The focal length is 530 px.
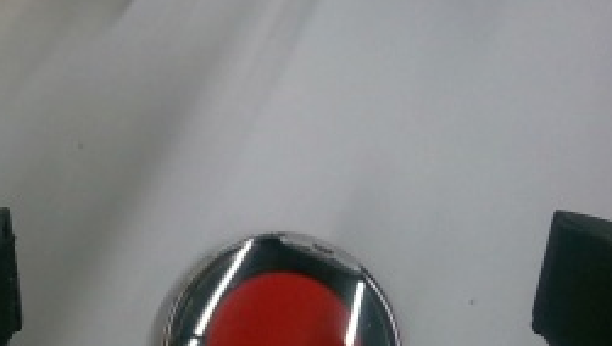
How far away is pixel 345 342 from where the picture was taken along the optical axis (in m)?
0.14

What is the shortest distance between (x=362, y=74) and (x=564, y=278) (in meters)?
0.12

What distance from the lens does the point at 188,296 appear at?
5.47 inches

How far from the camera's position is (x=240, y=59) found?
0.19m

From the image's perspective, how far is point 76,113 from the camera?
0.17 m

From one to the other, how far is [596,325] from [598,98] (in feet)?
0.46

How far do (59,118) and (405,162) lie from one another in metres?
0.12

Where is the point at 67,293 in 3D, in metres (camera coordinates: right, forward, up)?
(-0.068, 0.142, -0.034)

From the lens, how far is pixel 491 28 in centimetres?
21.2

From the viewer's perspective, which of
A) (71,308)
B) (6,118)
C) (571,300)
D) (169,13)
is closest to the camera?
(571,300)

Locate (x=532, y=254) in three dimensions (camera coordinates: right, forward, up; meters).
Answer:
(0.068, 0.172, -0.025)

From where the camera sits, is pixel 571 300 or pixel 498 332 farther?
pixel 498 332

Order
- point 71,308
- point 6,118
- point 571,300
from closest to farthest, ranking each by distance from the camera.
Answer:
1. point 571,300
2. point 71,308
3. point 6,118

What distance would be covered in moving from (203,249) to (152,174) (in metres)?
0.03

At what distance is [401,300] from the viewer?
0.16 meters

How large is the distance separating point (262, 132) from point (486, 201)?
75 mm

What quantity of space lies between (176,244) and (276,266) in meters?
0.03

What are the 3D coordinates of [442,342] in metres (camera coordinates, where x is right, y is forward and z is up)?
(0.038, 0.155, -0.048)

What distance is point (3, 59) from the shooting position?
0.17m

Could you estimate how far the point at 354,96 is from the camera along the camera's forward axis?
7.42 inches

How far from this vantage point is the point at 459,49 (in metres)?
0.20

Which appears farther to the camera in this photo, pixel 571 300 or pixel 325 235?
pixel 325 235
